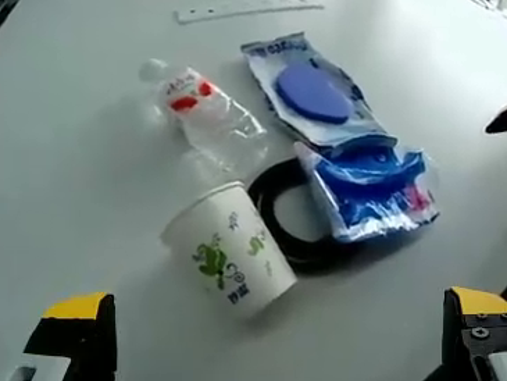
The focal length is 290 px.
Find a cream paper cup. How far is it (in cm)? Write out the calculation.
Pixel: (220, 238)
Opposite edges: (200, 277), (265, 226)
Size in pixels = √((265 − 200)² + (277 − 226)²) = 83 px
Physical size ≈ 5.5 cm
Depth = focal length × physical size ÷ size in pixels = 290 × 5.5 ÷ 83 = 19.2 cm
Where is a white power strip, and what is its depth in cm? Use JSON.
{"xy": [189, 15], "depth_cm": 44.7}
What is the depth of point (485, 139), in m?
0.376
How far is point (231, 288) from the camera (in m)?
0.173
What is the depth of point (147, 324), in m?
0.189
